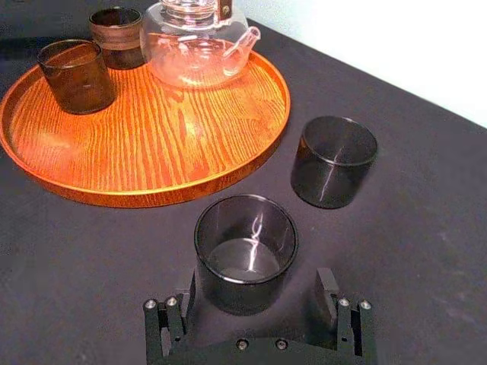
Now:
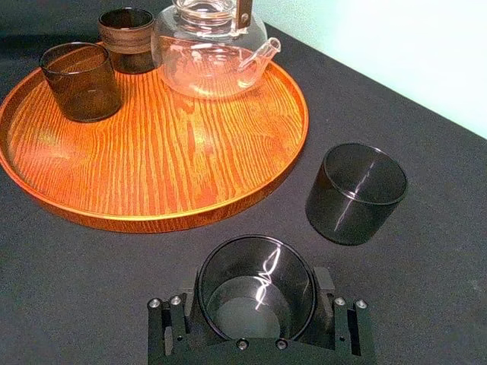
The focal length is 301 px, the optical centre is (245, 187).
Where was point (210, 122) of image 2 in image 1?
[199, 108]
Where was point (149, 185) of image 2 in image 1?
[145, 166]
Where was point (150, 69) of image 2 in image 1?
[140, 64]
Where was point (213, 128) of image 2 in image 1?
[202, 113]
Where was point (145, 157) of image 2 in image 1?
[140, 142]
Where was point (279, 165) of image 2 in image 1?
[264, 142]
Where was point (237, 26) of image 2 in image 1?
[219, 18]
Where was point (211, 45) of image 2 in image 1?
[196, 37]
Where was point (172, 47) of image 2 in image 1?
[160, 41]
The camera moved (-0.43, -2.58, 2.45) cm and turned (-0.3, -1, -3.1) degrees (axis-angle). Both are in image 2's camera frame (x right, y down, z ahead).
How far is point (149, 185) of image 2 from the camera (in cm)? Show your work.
In image 1: (145, 166)
Lens distortion: small
Corrected for the turn = (145, 166) rotated by (0.3, 1, 3.1) degrees = (152, 159)
Parallax in y = 159 - 185 = -26 px
Pixels from centre = 159 - 187 = -28 px
Depth = (focal length * move down - pixels from centre * move ahead) / parallax = (301 * (-2.58) - (-28) * 2.45) / (-26) = (-776.58 - (-68.6)) / (-26) = -707.98 / (-26) = 27.2 cm
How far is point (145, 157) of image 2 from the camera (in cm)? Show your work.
In image 1: (140, 142)
Lens distortion: small
Corrected for the turn = (140, 142) rotated by (0.3, 1, 3.1) degrees = (148, 135)
Parallax in y = 135 - 157 = -22 px
Pixels from centre = 135 - 187 = -52 px
Depth = (focal length * move down - pixels from centre * move ahead) / parallax = (301 * (-2.58) - (-52) * 2.45) / (-22) = (-776.58 - (-127.4)) / (-22) = -649.18 / (-22) = 29.5 cm
